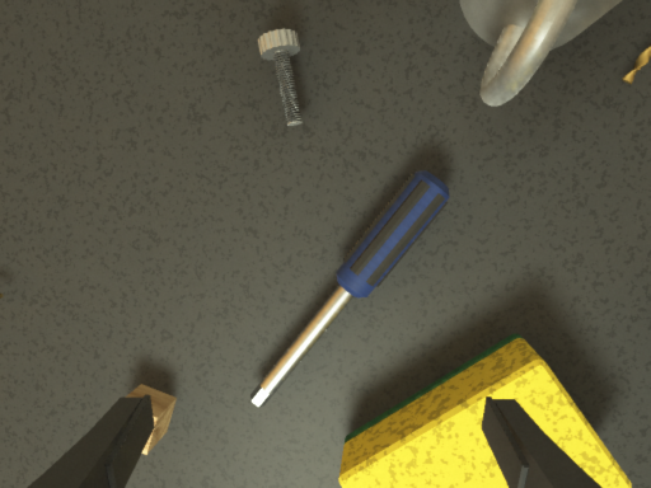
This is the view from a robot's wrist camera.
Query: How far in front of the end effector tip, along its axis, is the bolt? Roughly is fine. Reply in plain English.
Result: Only counting the approach direction, the bolt is forward of the fingertip plane by 0.12 meters.
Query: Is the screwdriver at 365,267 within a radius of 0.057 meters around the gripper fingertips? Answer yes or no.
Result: No.
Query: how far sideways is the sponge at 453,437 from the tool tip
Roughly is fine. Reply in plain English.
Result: I need to move sideways to line up with the sponge at 453,437, and the move is 0.06 meters to the right.
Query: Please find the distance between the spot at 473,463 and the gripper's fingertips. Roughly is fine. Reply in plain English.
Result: From the end effector fingertips to the spot at 473,463 it is 0.11 meters.
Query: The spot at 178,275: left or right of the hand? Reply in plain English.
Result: To line up with the spot at 178,275, the gripper must shift left.
